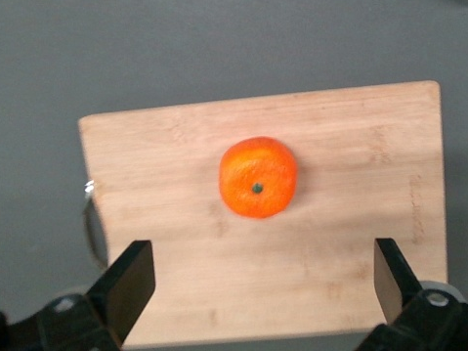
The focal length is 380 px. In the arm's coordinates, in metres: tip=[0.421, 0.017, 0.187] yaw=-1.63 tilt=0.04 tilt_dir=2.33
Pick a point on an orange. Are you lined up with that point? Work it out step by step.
Orange: pixel (259, 165)
Where the gripper would land: (281, 178)
Error right in the image ≈ -0.018 m
Error up in the image ≈ 0.011 m
Image right, in the arm's axes = (cos(yaw), sin(yaw)) = (cos(-1.63), sin(-1.63)) = (-0.059, -0.998)
Image up, in the arm's axes = (-sin(yaw), cos(yaw)) = (0.998, -0.059)
Move = error right * image right + error up * image up = -0.018 * (-0.059, -0.998) + 0.011 * (0.998, -0.059) = (0.012, 0.017) m
New position = tip + move = (0.421, 0.017) + (0.012, 0.017) = (0.433, 0.034) m
Length of the move = sqrt(0.012^2 + 0.017^2) = 0.021 m
Lined up (within 0.02 m)? 0.021 >= 0.02, so no
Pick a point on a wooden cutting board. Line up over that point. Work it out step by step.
Wooden cutting board: pixel (289, 273)
Where the gripper would land: (281, 178)
Error right in the image ≈ 0.003 m
Error up in the image ≈ -0.111 m
Image right, in the arm's axes = (cos(yaw), sin(yaw)) = (cos(-1.63), sin(-1.63)) = (-0.059, -0.998)
Image up, in the arm's axes = (-sin(yaw), cos(yaw)) = (0.998, -0.059)
Move = error right * image right + error up * image up = 0.003 * (-0.059, -0.998) + (-0.111) * (0.998, -0.059) = (-0.111, 0.004) m
New position = tip + move = (0.421, 0.017) + (-0.111, 0.004) = (0.310, 0.021) m
Length of the move = sqrt((-0.111)^2 + 0.004^2) = 0.111 m
Lined up to begin with (within 0.02 m)? 0.111 >= 0.02, so no
